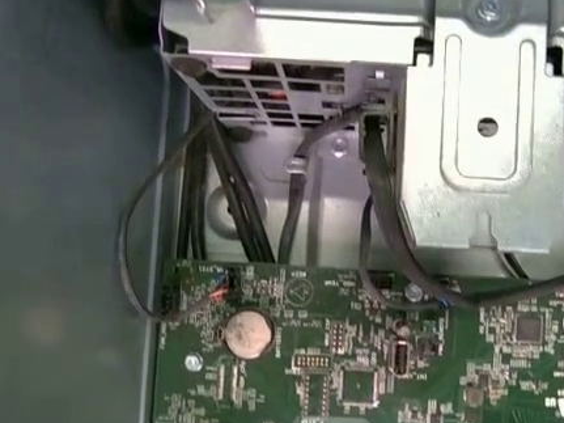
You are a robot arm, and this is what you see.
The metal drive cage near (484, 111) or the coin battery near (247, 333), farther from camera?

the coin battery

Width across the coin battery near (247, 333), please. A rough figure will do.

21 mm

